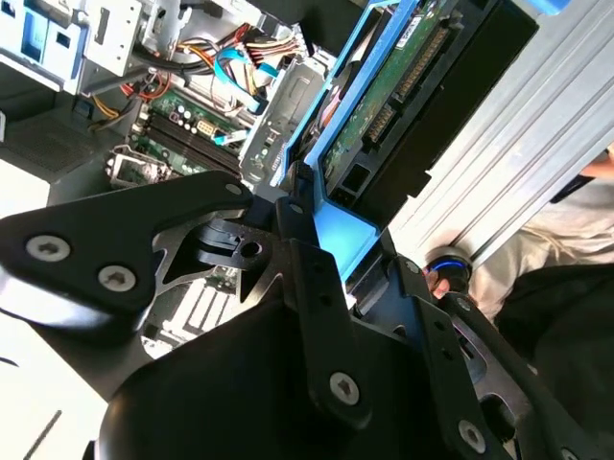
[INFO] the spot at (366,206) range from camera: 13.1 centimetres.
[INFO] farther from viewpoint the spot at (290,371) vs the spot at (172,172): The spot at (172,172).
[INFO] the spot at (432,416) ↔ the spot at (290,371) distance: 2.9 centimetres.
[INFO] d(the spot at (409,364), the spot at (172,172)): 48.2 centimetres.
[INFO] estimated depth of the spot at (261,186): 12.9 centimetres.
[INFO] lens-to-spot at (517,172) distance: 48.3 centimetres.
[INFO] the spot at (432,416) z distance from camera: 7.2 centimetres.
